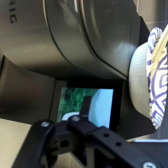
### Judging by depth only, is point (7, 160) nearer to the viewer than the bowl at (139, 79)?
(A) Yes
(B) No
B

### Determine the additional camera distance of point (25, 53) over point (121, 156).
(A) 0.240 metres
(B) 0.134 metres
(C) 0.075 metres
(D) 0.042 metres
B

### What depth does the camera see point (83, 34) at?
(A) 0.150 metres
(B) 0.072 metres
A

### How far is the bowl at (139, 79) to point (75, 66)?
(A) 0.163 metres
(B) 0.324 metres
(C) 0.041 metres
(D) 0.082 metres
D

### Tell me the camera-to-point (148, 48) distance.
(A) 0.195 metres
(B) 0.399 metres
A

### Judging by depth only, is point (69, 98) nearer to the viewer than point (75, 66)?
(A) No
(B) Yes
A

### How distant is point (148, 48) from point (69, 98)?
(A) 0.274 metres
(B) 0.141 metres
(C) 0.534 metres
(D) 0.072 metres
B

